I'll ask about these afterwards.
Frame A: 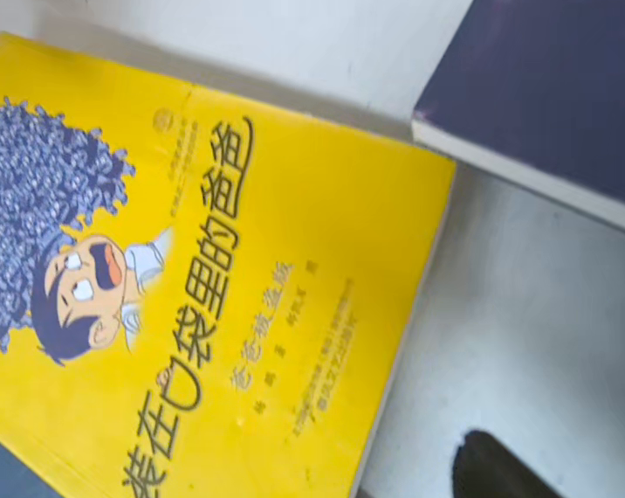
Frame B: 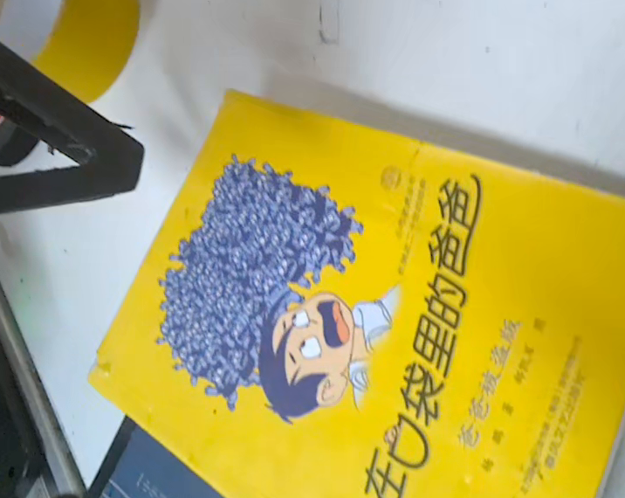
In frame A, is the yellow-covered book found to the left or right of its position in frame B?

left

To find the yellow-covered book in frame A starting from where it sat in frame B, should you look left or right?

left

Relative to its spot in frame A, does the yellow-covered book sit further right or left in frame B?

right

